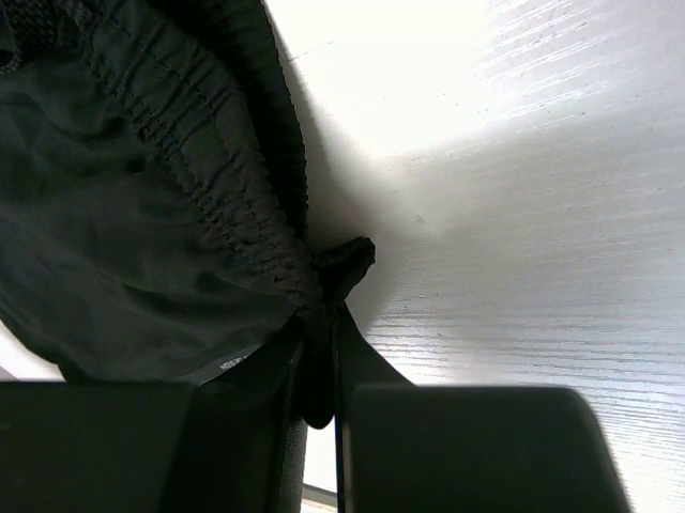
From the camera's point of view, is the point at <538, 372> more than 70 mm away? (yes/no)

Yes

From the camera's point of view, is the point at <669, 59> more than 100 mm away? (yes/no)

No

From the camera's point of view, is the point at <321, 159> more than 200 mm away? (yes/no)

No

From the camera's point of view, is the point at <514, 119> more than 57 mm away? (yes/no)

Yes

